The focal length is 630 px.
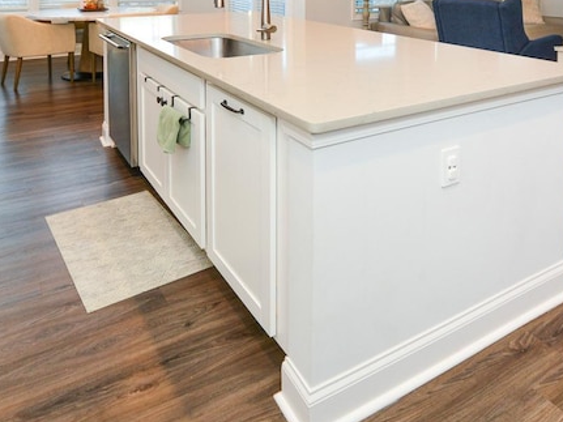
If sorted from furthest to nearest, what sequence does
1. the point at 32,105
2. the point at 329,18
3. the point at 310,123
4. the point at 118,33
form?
the point at 329,18 > the point at 32,105 > the point at 118,33 > the point at 310,123

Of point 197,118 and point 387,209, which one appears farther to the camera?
point 197,118

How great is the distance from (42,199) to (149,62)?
1.01m

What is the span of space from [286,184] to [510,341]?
102 cm

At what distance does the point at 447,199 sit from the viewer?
1.87 m

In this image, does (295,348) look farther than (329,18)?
No

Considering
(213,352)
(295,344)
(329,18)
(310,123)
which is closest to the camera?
(310,123)

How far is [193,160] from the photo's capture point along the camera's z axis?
244cm

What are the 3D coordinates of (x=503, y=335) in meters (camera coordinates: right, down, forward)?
(0.77, 0.43, 2.16)

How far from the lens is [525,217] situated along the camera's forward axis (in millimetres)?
2148

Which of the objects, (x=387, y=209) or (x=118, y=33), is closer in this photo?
(x=387, y=209)

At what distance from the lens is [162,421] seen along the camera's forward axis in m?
1.76

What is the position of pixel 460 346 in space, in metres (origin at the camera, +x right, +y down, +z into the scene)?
(0.59, 0.44, 2.04)

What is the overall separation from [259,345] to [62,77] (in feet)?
19.1

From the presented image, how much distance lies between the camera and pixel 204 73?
6.98 feet

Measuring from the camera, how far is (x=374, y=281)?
1.76 meters

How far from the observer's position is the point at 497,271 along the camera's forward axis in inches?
83.5

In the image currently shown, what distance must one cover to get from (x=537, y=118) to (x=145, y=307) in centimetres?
155

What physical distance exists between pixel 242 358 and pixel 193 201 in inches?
29.4

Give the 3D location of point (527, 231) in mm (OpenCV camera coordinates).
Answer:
(857, 73, 2176)

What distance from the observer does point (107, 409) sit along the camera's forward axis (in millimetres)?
1807

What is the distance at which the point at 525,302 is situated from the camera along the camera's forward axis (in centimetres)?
224

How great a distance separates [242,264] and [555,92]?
1.20 metres
